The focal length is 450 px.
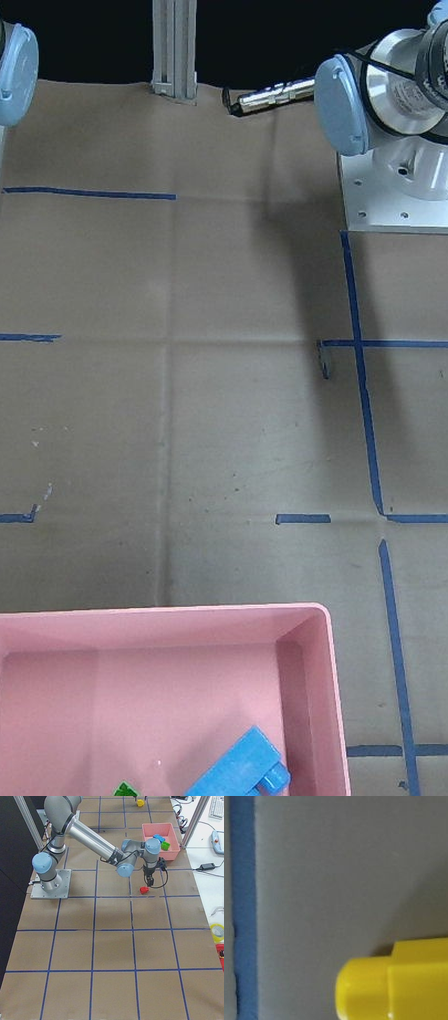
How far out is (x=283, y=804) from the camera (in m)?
0.183

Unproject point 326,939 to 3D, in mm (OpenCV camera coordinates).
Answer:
(-4, 13, 192)

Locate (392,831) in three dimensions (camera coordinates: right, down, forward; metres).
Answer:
(0.022, -0.030, 0.176)

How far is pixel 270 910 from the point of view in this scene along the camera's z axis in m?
0.194

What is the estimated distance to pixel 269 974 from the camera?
20.0cm

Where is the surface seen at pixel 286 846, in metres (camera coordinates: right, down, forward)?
(-0.020, -0.025, 0.186)

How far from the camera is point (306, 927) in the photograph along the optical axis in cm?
19.2

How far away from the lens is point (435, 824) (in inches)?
6.77

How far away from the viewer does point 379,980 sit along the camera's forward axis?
16.4 centimetres

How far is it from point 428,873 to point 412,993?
0.166 ft

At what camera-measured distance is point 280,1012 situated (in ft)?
0.667

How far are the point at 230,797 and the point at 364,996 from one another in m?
0.095

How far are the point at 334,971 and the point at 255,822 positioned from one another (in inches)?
2.71

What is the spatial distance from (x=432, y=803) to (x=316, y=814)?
0.046 m

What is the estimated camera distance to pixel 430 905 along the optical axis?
0.588 feet

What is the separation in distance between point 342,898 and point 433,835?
0.045 metres

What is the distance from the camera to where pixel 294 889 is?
18.9cm
